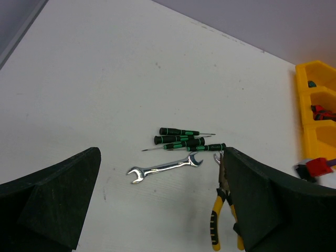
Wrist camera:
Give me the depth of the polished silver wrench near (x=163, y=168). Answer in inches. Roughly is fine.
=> 17 inches
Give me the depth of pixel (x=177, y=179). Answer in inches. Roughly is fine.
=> 17 inches
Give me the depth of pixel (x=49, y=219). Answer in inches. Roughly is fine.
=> 3 inches
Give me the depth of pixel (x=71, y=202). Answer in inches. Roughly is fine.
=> 4 inches
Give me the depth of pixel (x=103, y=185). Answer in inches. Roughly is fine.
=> 15 inches
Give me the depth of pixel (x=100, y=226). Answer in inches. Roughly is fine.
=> 14 inches
